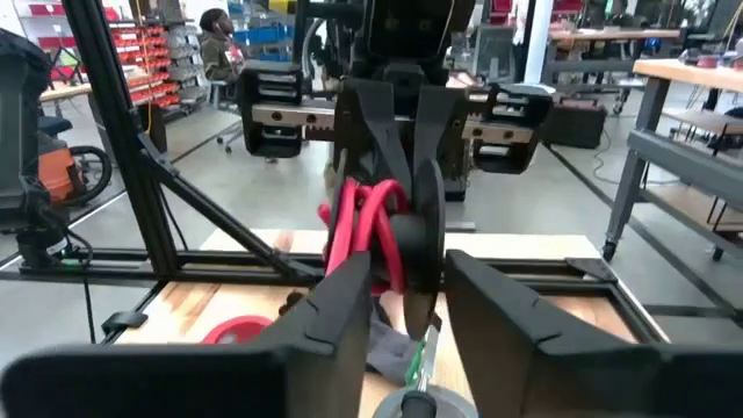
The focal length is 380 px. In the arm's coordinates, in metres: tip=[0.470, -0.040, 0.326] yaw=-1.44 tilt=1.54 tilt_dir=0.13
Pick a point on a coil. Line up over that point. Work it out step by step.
Coil: at (353, 232)
Going straight down, the gripper lands: below the image
Error right in the image ≈ -0.016 m
Error up in the image ≈ 0.017 m
Image right, in the arm's axes = (cos(yaw), sin(yaw)) = (cos(-1.44), sin(-1.44)) = (0.130, -0.991)
Image up, in the arm's axes = (-sin(yaw), cos(yaw)) = (0.991, 0.130)
Move = error right × image right + error up × image up = -0.016 × (0.130, -0.991) + 0.017 × (0.991, 0.130) = (0.015, 0.018) m
New position = tip + move = (0.470, -0.040) + (0.015, 0.018) = (0.485, -0.022) m
Length of the move = √(0.015² + 0.018²) = 0.023 m
Already lined up (within 0.02 m)? 0.023 ≥ 0.02, so no
